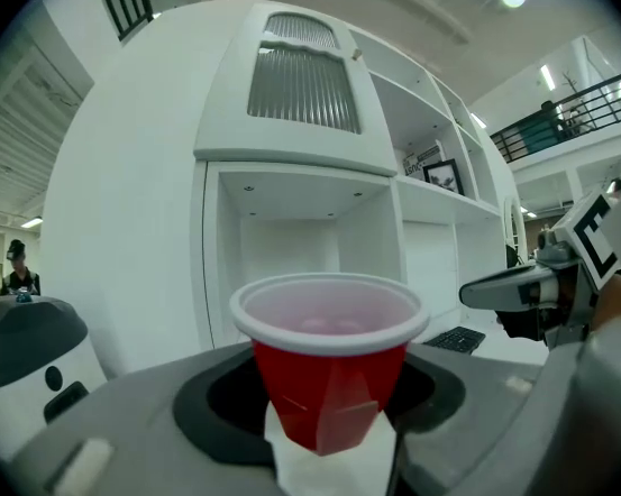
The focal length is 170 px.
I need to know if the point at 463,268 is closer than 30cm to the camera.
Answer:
no
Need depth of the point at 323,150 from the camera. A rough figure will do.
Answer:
~21cm
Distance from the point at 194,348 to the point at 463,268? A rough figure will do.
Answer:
~114cm
